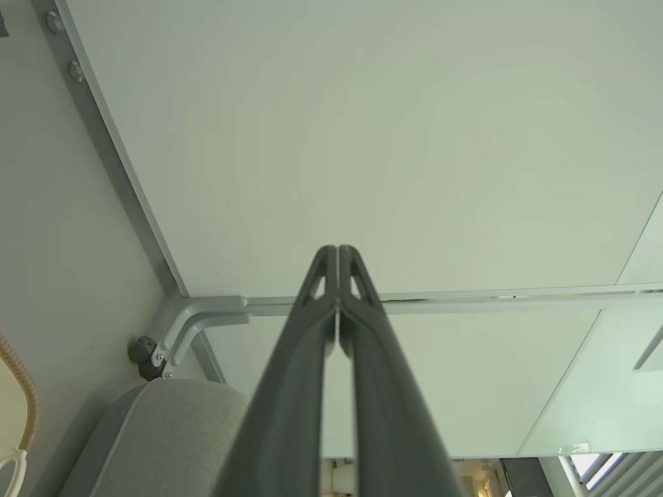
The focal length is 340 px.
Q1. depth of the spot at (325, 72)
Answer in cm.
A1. 59.1 centimetres, roughly.

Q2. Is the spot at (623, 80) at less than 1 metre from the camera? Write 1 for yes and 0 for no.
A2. 1

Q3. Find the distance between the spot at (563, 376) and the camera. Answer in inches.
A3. It's about 42.5 inches away.

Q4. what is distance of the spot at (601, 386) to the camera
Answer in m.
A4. The spot at (601, 386) sits about 1.109 metres away.

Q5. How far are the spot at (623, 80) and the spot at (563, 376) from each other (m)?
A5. I'd say 0.901 metres.

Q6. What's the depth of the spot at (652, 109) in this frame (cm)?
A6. Roughly 59.0 centimetres.

